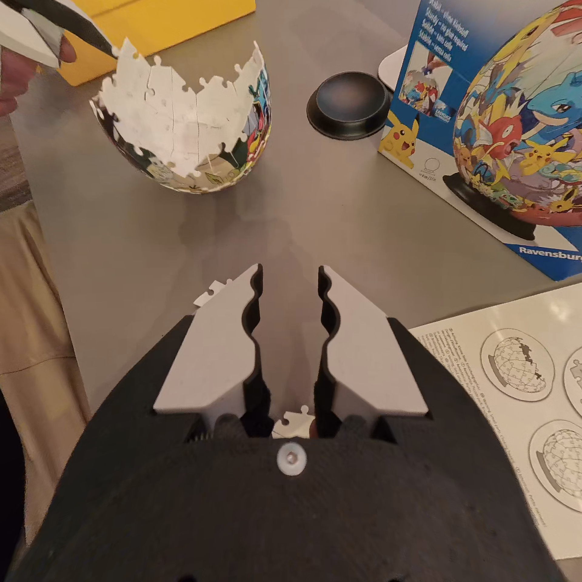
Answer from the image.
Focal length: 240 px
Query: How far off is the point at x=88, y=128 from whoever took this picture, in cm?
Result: around 29.6 cm
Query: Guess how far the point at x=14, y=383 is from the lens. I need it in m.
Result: around 0.218 m
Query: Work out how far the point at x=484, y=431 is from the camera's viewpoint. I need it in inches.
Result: around 2.3 in
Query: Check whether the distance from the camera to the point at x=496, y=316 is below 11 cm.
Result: no
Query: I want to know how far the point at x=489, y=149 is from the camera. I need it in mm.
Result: around 169 mm
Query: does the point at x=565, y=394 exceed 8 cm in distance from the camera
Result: yes
